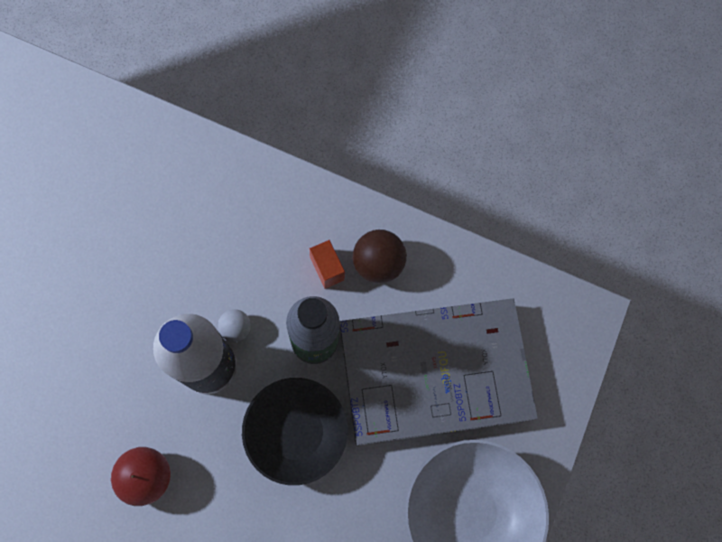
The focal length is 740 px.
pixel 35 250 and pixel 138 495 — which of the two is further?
pixel 35 250

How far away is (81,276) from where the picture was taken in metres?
0.926

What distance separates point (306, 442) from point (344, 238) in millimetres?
259

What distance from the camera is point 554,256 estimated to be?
1.647 meters

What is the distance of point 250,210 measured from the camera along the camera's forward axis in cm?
95.9

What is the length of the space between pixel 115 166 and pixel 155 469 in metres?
0.393

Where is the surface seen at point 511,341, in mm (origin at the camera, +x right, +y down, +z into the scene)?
(182, 85, 900)

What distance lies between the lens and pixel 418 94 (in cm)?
173.4

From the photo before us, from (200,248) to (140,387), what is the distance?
0.606 ft

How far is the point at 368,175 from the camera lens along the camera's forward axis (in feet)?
5.498

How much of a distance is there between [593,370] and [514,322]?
0.396 feet

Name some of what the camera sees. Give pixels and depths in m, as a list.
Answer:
- bottle [313,329]: 0.769 m
- ball [379,256]: 0.883 m

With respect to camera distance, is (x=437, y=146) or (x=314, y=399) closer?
(x=314, y=399)

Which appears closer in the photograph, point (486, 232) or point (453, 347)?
point (453, 347)

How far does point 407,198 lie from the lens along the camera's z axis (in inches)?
65.60

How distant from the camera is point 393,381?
881 mm

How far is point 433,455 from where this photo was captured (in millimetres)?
841

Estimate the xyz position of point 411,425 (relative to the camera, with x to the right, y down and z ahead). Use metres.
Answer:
(0.058, 0.179, 0.869)
